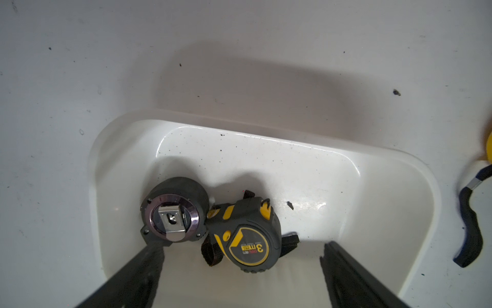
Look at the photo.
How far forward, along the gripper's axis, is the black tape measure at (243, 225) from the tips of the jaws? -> Still 42 millimetres.
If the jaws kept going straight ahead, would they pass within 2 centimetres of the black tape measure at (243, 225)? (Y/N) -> N
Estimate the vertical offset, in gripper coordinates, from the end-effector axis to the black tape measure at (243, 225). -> Move the gripper 31 millimetres down.
